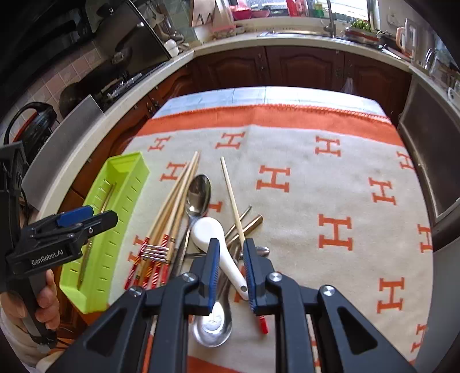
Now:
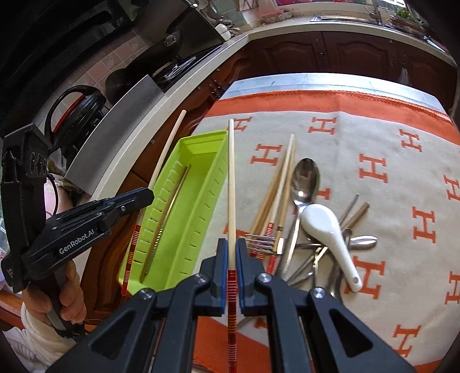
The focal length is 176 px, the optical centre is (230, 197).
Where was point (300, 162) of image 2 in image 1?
[195, 179]
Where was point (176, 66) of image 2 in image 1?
[122, 83]
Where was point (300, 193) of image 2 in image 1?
[191, 208]
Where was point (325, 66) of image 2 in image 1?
[266, 80]
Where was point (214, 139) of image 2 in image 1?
[130, 159]
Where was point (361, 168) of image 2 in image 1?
[260, 179]
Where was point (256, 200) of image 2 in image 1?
[159, 214]
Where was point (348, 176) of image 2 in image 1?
[245, 188]
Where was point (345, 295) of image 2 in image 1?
[234, 304]
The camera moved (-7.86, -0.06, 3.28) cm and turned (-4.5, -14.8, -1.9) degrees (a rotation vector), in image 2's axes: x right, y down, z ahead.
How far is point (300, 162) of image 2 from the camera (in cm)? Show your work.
In image 1: (195, 179)
Lens distortion: too large to triangulate
Depth by eye ≈ 21.9 cm
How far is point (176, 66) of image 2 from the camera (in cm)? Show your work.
In image 1: (122, 83)
Lens distortion: too large to triangulate
Depth by eye ≈ 58.0 cm
